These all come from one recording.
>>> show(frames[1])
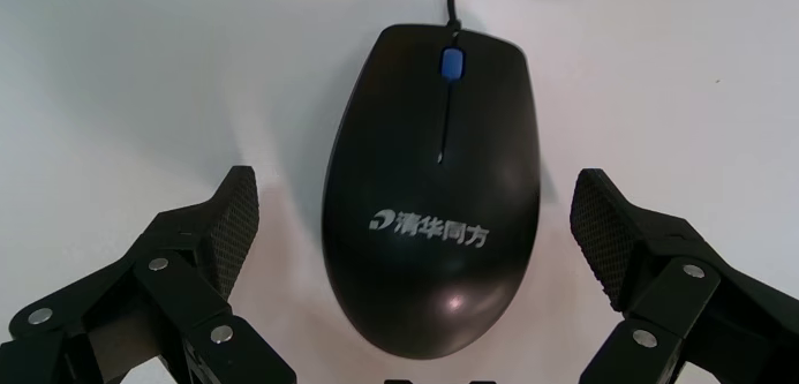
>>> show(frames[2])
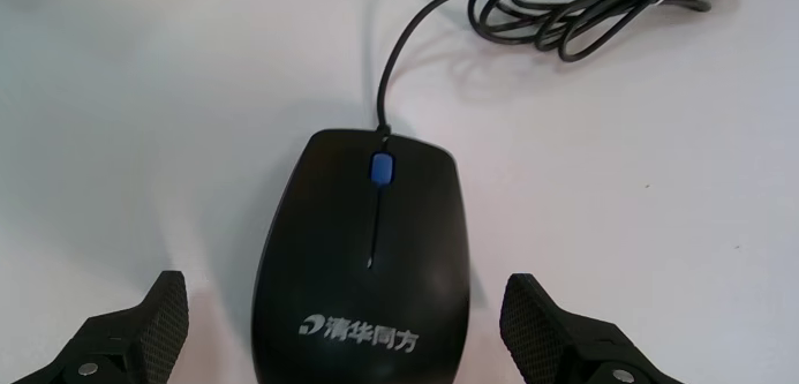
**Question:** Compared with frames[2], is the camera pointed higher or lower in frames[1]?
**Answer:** Lower

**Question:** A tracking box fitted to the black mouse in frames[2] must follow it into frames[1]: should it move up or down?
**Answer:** Up

